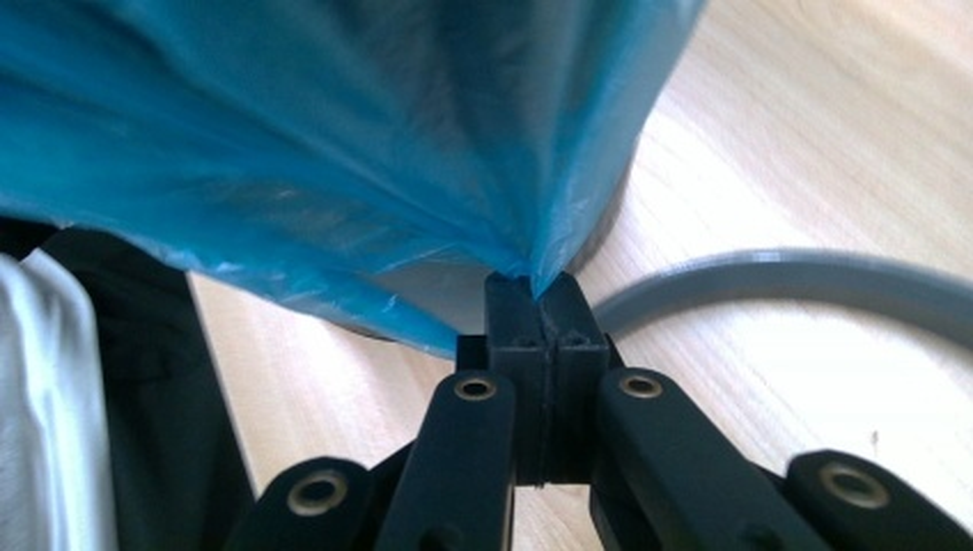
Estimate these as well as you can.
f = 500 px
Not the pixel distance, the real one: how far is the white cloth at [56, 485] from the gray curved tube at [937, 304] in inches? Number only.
15.5
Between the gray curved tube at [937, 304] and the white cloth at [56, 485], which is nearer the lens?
gray curved tube
